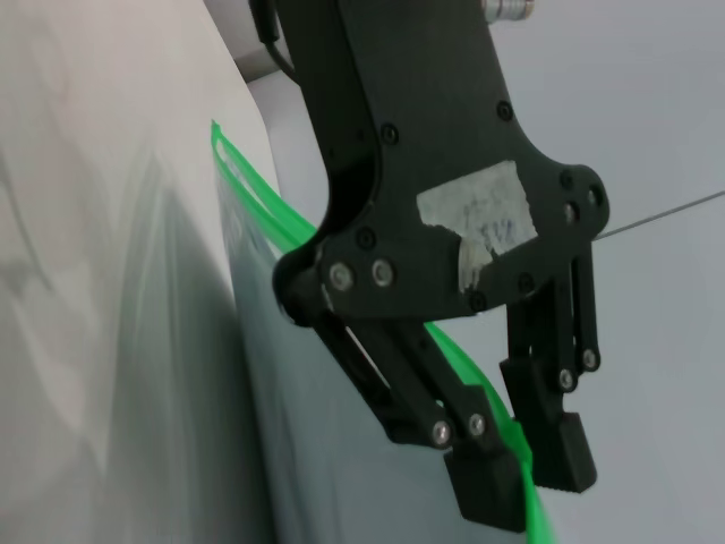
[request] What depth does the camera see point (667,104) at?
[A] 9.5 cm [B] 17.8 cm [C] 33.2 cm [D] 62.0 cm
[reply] D
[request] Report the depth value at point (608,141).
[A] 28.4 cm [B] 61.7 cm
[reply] B
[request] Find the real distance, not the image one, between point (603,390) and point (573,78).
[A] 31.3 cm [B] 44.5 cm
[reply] A
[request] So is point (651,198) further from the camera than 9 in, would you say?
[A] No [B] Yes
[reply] B
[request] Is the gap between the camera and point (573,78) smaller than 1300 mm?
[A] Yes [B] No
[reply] A
